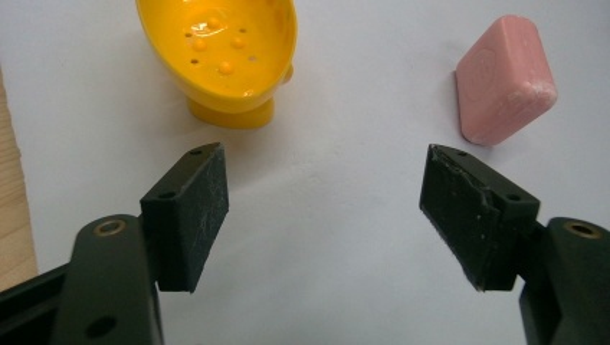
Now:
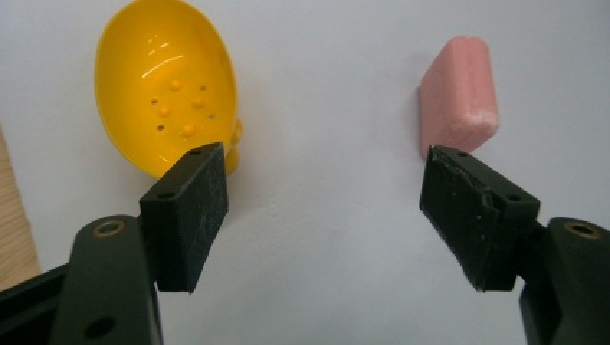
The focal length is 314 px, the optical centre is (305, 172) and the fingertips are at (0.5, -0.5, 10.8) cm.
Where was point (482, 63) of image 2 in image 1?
[534, 40]
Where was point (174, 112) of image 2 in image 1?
[211, 49]
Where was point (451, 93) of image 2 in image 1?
[506, 64]
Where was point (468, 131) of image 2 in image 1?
[527, 100]
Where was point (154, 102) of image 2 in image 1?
[188, 36]
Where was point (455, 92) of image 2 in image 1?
[510, 63]
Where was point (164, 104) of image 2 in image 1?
[200, 38]
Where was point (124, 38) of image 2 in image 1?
out of view
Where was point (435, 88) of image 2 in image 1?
[481, 64]
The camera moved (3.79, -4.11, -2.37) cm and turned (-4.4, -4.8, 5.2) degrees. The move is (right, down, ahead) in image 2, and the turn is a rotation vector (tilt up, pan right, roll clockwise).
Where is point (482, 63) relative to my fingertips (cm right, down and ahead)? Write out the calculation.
Match in image 1: (534, 40)
Lens distortion: small
With the camera's turn undone = (534, 40) rotated by (4.4, 4.8, -5.2) degrees = (572, -24)
Shift in x = 572 - 482 = 90 px
Pixels from centre = 572 - 305 = 267 px
Depth = (focal length * move right - pixels from centre * move ahead) / shift = (314 * 3.79 - 267 * (-2.37)) / 90 = (1190.06 - (-632.79)) / 90 = 1822.85 / 90 = 20.3 cm
Right of the camera: about 11.7 cm
Down from the camera: about -7.1 cm
Offset = (right, down, depth) - fingertips = (11.7, -7.1, 20.3) - (0.5, -0.5, 10.8) = (11.2, -6.6, 9.5) cm
If I closed now, would that point be between the fingertips? no
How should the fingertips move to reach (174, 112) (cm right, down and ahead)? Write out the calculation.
Match in image 1: (211, 49)
Lens distortion: small
With the camera's turn undone = (211, 49) rotated by (4.4, 4.8, -5.2) degrees = (225, 32)
Shift in y = 32 - 112 = -80 px
Pixels from centre = 32 - 172 = -140 px
Depth = (focal length * move down - pixels from centre * move ahead) / shift = (314 * (-4.11) - (-140) * (-2.37)) / (-80) = (-1290.54 - 331.8) / (-80) = -1622.34 / (-80) = 20.3 cm
Right of the camera = (x - centre x) * depth / focal length = (174 - 305) * 20.3 / 314 = -8.5 cm
Down from the camera = (y - centre y) * depth / focal length = (112 - 172) * 20.3 / 314 = -3.9 cm
Offset = (right, down, depth) - fingertips = (-8.5, -3.9, 20.3) - (0.5, -0.5, 10.8) = (-9.0, -3.4, 9.5) cm
If I closed now, would that point be between the fingertips? no
